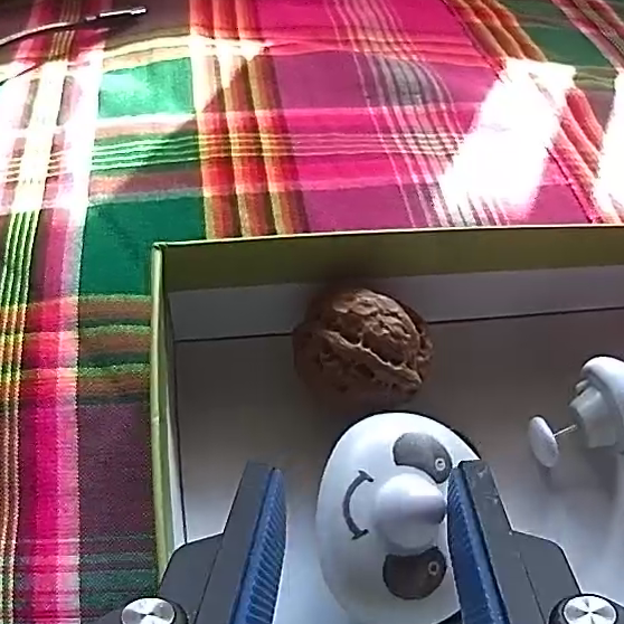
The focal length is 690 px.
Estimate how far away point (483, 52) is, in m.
0.29
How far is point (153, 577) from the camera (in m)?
0.13
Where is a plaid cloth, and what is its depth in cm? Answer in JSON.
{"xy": [435, 69], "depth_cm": 26.6}
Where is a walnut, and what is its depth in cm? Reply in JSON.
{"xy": [361, 347], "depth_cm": 14.6}
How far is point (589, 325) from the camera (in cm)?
19.0
